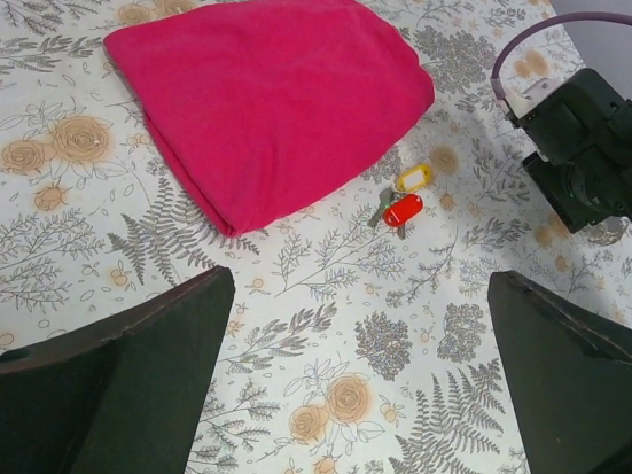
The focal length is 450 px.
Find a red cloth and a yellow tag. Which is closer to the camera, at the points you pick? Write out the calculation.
Red cloth: at (277, 95), depth ≈ 43.8 cm
Yellow tag: at (416, 177), depth ≈ 49.2 cm
Comparison: 43.8 < 49.2
Answer: red cloth
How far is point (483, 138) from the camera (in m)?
0.57
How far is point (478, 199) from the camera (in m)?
0.53
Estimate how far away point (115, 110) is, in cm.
38.5
